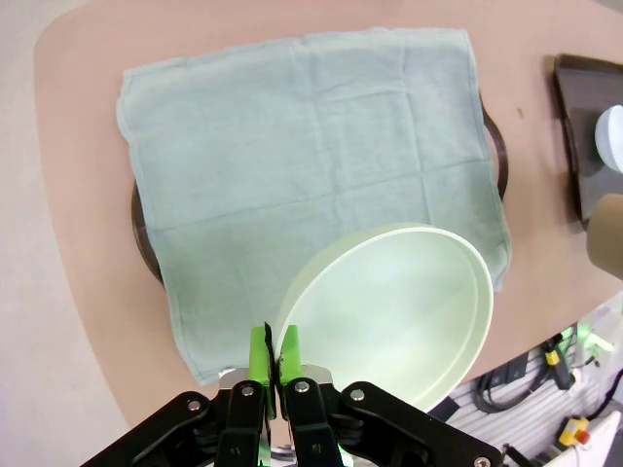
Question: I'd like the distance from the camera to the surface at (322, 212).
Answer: Approx. 36.8 centimetres.

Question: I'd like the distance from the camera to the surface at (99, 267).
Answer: Approx. 34.4 centimetres.

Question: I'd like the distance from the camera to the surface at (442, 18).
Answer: Approx. 37.1 centimetres.

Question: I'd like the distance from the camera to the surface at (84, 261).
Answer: Approx. 34.0 centimetres.

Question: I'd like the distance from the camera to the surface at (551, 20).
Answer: Approx. 40.0 centimetres.

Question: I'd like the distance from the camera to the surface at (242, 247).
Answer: Approx. 35.9 centimetres.

